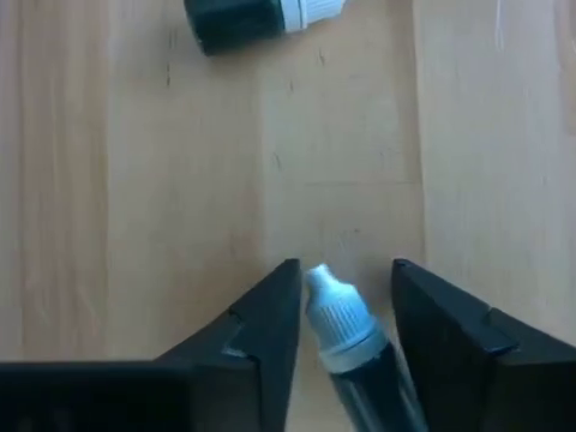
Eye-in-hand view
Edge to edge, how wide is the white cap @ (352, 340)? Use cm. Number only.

1.4

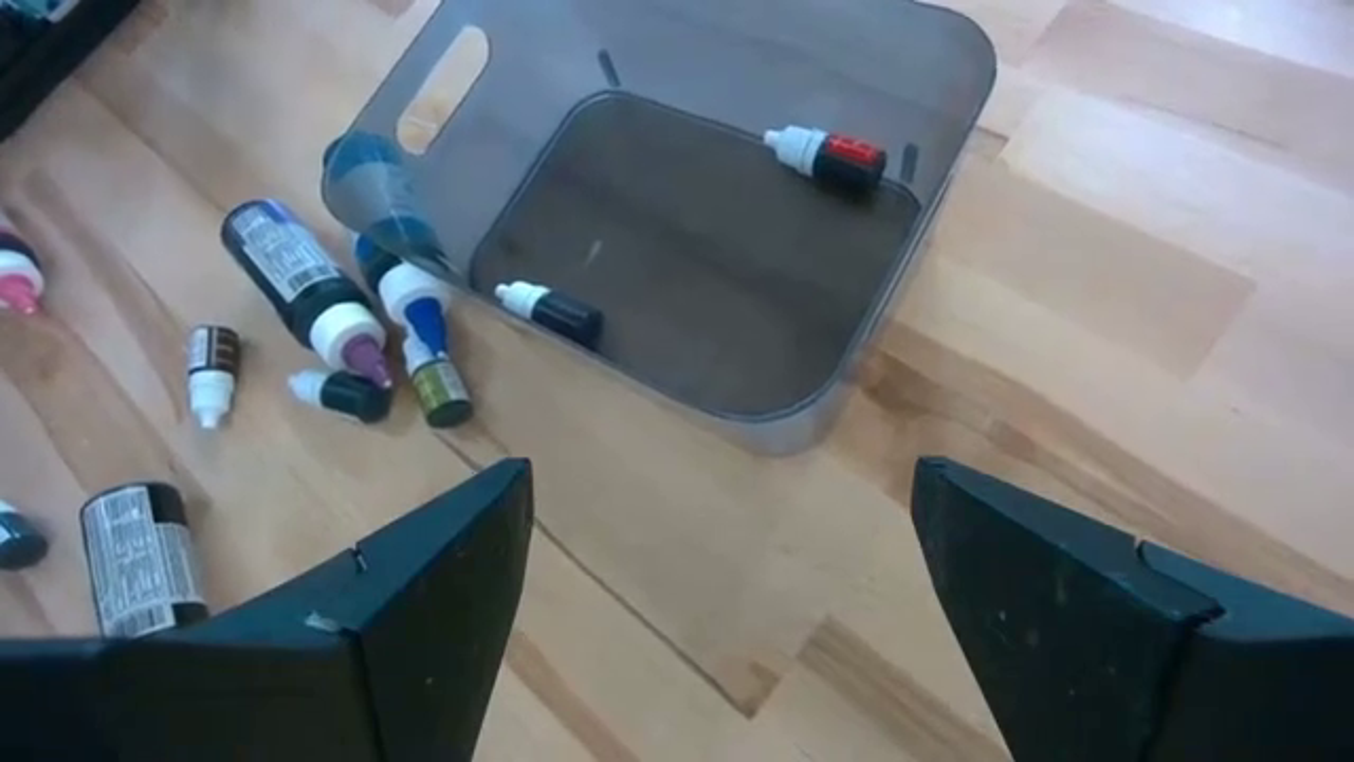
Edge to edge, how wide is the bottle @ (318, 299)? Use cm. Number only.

3.1

